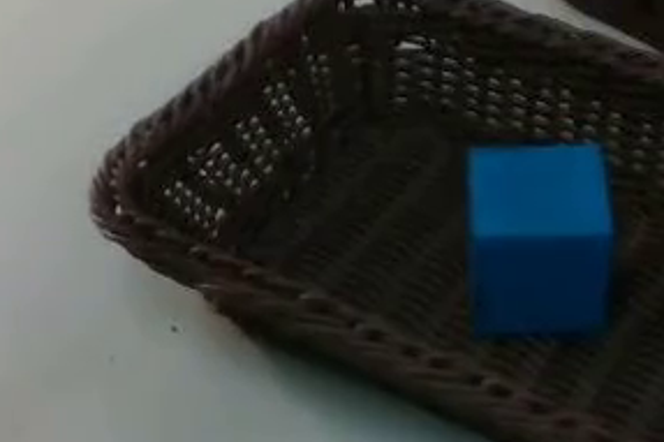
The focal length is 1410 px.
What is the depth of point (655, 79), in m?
0.552
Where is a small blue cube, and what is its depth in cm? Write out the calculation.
Position in the image: (535, 197)
Opposite edges: (538, 146), (543, 334)
Apparent size = sqrt((543 - 538)^2 + (334 - 146)^2) = 188 px
True size ≈ 6.9 cm
Depth = focal length * true size / apparent size = 1410 * 6.9 / 188 = 51.8 cm
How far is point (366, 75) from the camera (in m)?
0.616
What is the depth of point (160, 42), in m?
0.693
